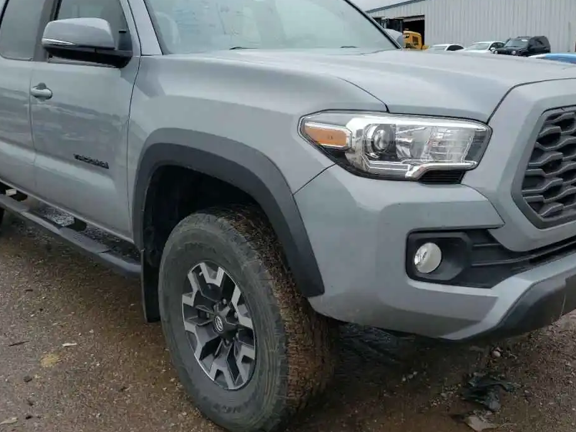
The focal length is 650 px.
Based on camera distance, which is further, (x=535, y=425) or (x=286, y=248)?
(x=535, y=425)

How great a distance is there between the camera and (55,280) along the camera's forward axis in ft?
14.2

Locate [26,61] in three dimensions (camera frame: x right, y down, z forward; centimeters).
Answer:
(-154, -91, 380)

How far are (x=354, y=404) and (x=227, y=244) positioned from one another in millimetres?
1012

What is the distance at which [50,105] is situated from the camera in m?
3.40

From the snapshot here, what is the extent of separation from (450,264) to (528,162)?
15.7 inches

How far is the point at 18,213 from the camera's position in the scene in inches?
160

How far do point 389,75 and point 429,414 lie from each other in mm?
1435

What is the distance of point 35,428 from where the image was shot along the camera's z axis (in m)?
2.67

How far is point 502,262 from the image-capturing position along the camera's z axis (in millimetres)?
2010

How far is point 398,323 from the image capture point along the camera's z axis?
2.04 metres

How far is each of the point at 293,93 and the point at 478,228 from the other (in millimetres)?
735

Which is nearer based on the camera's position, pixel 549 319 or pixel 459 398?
pixel 549 319

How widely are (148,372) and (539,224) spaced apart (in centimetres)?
195

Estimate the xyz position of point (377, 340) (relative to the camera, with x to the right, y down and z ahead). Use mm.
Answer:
(458, 634, 3325)

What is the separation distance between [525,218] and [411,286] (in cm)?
41

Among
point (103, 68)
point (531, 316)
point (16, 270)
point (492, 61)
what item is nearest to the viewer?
point (531, 316)

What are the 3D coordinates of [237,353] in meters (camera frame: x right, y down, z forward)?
(-0.20, 0.53, 2.52)

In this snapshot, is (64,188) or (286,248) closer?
(286,248)

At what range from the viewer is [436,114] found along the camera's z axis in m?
1.98

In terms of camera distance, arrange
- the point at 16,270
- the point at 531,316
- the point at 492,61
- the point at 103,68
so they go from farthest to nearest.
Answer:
1. the point at 16,270
2. the point at 103,68
3. the point at 492,61
4. the point at 531,316

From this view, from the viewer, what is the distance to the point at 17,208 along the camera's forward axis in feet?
13.6

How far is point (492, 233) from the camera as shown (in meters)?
1.97
